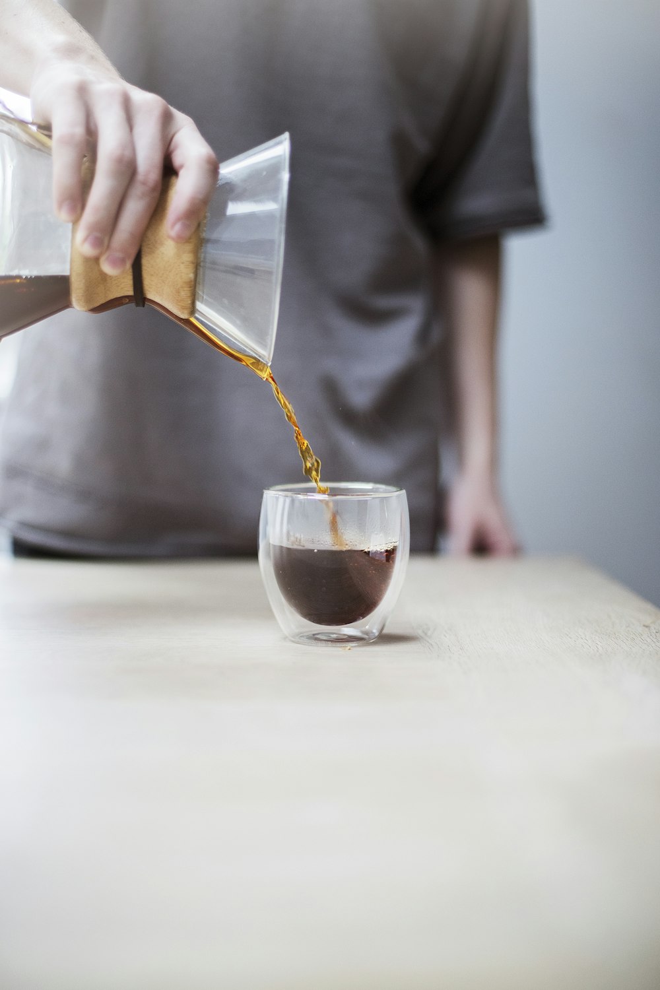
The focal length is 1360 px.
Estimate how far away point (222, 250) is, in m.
0.707
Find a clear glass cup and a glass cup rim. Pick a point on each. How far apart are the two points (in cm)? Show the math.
Clear glass cup: at (332, 560), depth: about 70.9 cm
Glass cup rim: at (346, 494), depth: about 76.2 cm
Offset in the image plane: about 3.5 cm
Depth offset = 76.2 - 70.9 = 5.3 cm
Distance = sqrt(offset in the image plane^2 + depth offset^2) = sqrt(3.5^2 + 5.3^2) = 6.4 cm
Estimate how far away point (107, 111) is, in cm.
68.8
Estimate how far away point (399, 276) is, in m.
1.105
